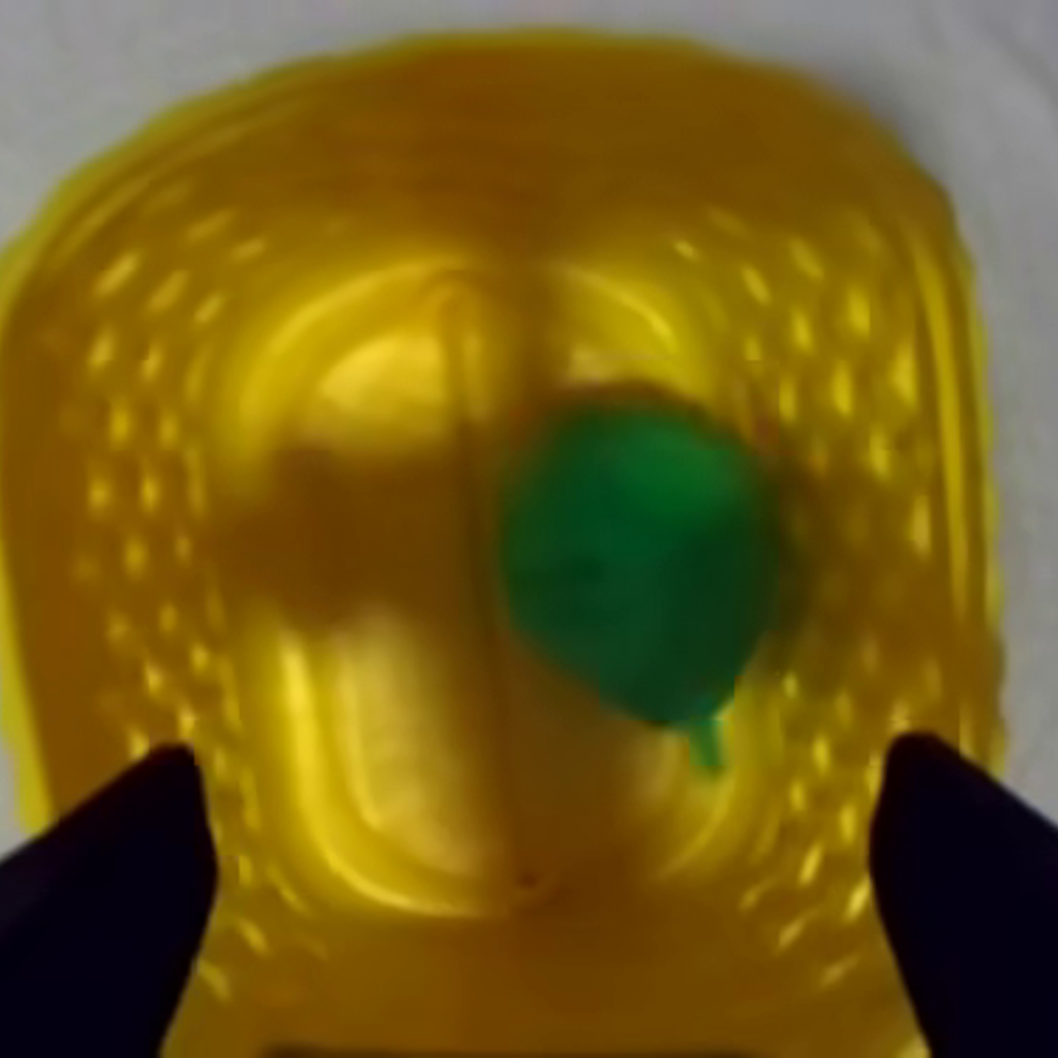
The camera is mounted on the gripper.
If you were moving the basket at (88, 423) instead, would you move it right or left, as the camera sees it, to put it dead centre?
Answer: Right
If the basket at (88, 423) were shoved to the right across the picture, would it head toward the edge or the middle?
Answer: The middle
